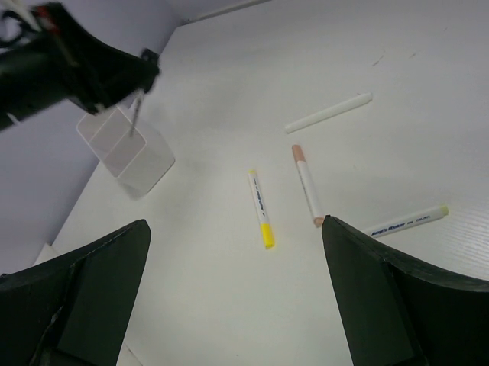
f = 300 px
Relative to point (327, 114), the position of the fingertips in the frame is lower.
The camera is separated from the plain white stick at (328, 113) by 40.3 cm.
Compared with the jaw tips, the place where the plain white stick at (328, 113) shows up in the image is higher.
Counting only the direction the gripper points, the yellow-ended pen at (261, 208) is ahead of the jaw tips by 15.4 cm.
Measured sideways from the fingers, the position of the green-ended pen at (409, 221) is 16.4 cm right.
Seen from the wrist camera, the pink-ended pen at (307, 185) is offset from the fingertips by 8.2 cm right.
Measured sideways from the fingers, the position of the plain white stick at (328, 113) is 11.7 cm right.
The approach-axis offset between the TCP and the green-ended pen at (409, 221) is 7.8 cm.
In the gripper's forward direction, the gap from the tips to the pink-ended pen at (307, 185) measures 15.7 cm.
